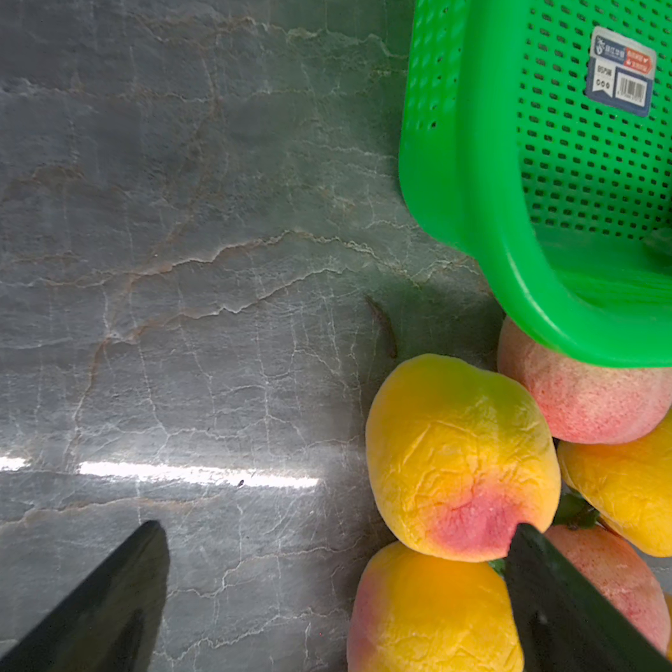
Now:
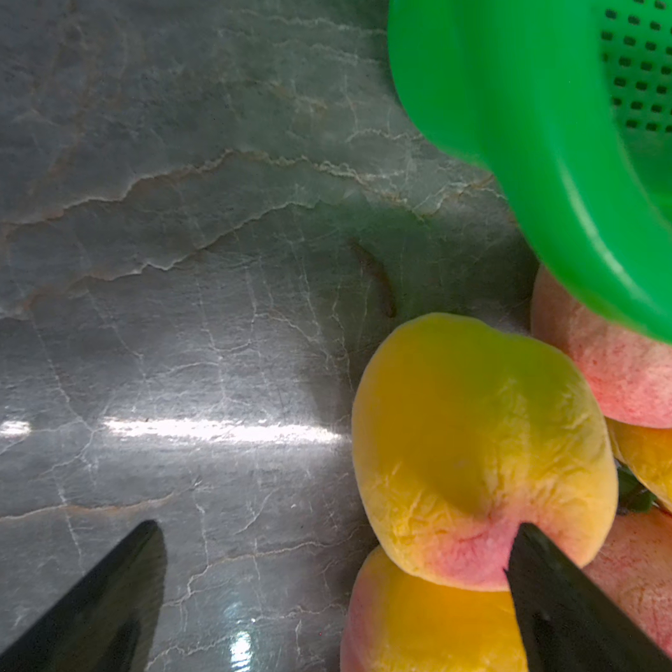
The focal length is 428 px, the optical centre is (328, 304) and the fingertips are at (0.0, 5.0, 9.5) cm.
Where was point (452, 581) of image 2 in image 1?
[445, 550]
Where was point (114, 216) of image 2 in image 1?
[205, 273]
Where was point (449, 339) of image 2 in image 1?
[439, 369]
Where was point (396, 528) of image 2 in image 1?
[405, 504]
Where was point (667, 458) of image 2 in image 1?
[602, 475]
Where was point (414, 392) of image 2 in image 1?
[416, 405]
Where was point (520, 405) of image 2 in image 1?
[491, 413]
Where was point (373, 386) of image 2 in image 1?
[383, 403]
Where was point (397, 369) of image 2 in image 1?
[402, 389]
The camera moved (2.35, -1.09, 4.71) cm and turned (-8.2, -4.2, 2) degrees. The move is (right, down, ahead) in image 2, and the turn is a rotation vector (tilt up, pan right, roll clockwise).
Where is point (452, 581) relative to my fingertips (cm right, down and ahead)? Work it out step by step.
Same point in image 1: (445, 550)
Lens distortion: small
Without the rotation = (445, 550) rotated by (8.2, 4.2, -2) degrees = (477, 474)
Shift in y = 474 − 581 = -107 px
Pixels from centre = 474 − 304 = 170 px
Depth = (focal length × move down − pixels from centre × move ahead) / shift = (428 × (-1.09) − 170 × 4.71) / (-107) = (-466.52 − 800.7) / (-107) = -1267.22 / (-107) = 11.8 cm
Right of the camera ≈ 3.4 cm
Down from the camera ≈ 7.1 cm
Offset = (right, down, depth) − fingertips = (3.4, 7.1, 11.8) − (0.0, 5.0, 9.5) = (3.4, 2.1, 2.3) cm
Between the fingers? no
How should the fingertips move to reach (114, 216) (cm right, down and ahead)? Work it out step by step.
Same point in image 1: (205, 273)
Lens distortion: small
Without the rotation = (205, 273) rotated by (8.2, 4.2, -2) degrees = (234, 215)
Shift in x = 234 − 114 = 120 px
Pixels from centre = 234 − 328 = -94 px
Depth = (focal length × move right − pixels from centre × move ahead) / shift = (428 × 2.35 − (-94) × 4.71) / 120 = (1005.8 − (-442.74)) / 120 = 1448.54 / 120 = 12.1 cm
Right of the camera ≈ -6.1 cm
Down from the camera ≈ -2.3 cm
Offset = (right, down, depth) − fingertips = (-6.1, -2.3, 12.1) − (0.0, 5.0, 9.5) = (-6.1, -7.3, 2.6) cm
Between the fingers? no
